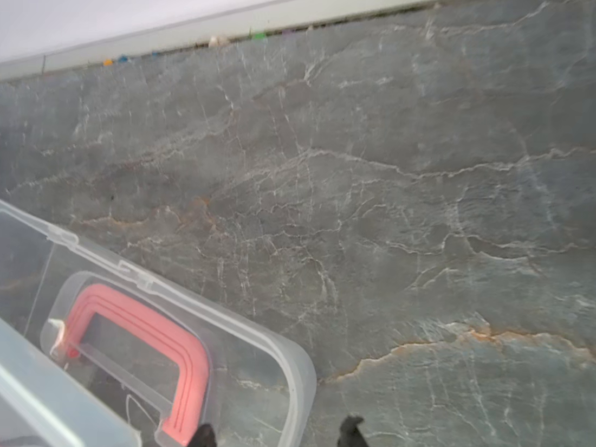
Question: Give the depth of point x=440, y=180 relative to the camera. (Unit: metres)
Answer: 0.184

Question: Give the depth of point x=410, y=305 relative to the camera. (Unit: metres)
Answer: 0.177

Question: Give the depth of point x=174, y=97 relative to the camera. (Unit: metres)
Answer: 0.264

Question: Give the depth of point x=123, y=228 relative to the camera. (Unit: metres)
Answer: 0.258

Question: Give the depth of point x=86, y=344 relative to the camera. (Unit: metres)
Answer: 0.251

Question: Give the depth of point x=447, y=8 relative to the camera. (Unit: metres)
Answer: 0.200

